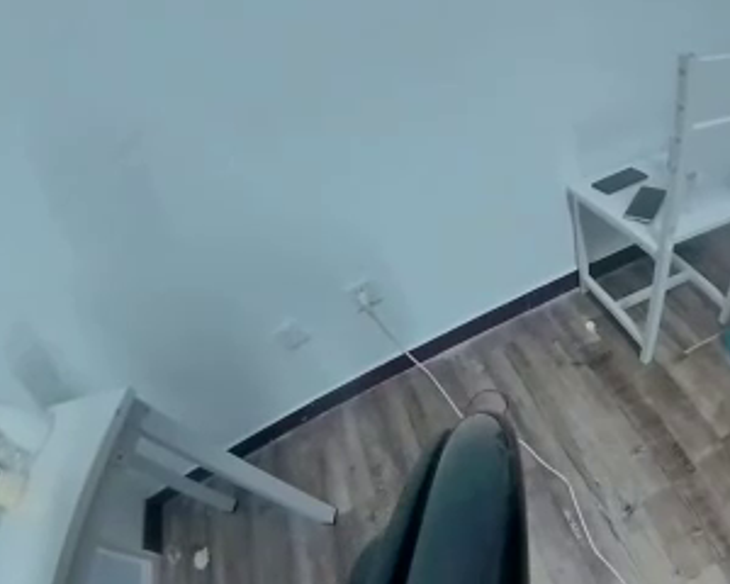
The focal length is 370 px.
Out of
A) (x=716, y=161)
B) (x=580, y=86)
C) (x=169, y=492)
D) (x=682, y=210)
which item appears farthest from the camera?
(x=169, y=492)

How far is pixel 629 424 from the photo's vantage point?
0.830 metres

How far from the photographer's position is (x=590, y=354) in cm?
106.0

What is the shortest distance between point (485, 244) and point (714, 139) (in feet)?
2.256

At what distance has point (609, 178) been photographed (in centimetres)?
99.4

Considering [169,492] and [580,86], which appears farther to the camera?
[169,492]

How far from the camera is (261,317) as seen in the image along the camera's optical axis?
1149 mm

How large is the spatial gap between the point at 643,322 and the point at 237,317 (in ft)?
4.283

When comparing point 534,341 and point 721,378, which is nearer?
point 721,378

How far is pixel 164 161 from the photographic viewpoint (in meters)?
0.876

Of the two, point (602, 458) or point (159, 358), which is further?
point (159, 358)

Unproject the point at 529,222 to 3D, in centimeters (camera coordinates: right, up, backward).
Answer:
(50.2, 24.0, -112.3)

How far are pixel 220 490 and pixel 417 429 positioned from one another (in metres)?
0.914

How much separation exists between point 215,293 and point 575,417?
1120mm

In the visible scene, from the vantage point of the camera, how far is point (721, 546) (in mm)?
477

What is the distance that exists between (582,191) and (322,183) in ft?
2.387

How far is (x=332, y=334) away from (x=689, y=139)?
1078 mm

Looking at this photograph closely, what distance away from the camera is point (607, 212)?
2.921 ft

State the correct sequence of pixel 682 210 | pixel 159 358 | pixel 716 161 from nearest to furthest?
pixel 716 161 < pixel 682 210 < pixel 159 358

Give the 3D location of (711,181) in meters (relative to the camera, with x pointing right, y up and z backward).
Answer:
(0.922, 0.393, -0.792)

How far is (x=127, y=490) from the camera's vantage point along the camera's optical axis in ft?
4.639

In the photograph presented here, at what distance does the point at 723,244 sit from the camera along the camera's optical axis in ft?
3.689

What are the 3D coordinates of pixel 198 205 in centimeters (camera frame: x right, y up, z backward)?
(-41.3, 22.7, -94.8)
